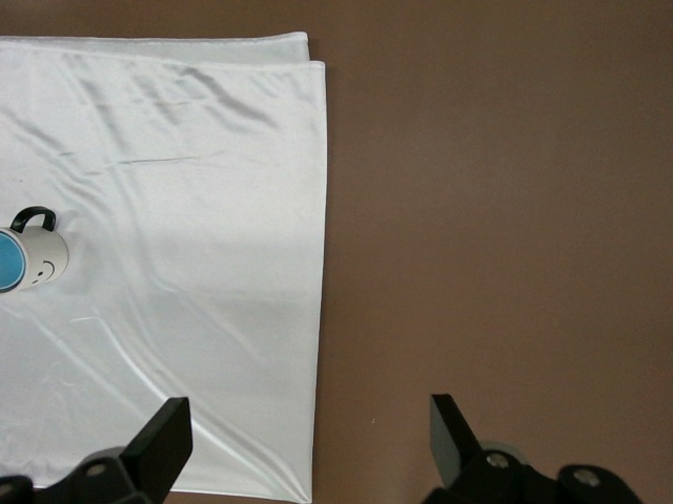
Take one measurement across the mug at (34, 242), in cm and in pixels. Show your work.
Actual size ≈ 11.0 cm
Opposite edges: (34, 207), (34, 285)
Apparent size = 285 - 207 = 78 px
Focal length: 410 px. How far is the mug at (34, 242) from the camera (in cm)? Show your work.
Depth = focal length × actual size / apparent size = 410 × 11.0 / 78 = 57.8 cm
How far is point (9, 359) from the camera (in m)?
0.647
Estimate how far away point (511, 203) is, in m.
0.579
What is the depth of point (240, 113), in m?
0.578
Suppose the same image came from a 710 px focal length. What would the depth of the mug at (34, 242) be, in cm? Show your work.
Depth = focal length × actual size / apparent size = 710 × 11.0 / 78 = 100.1 cm
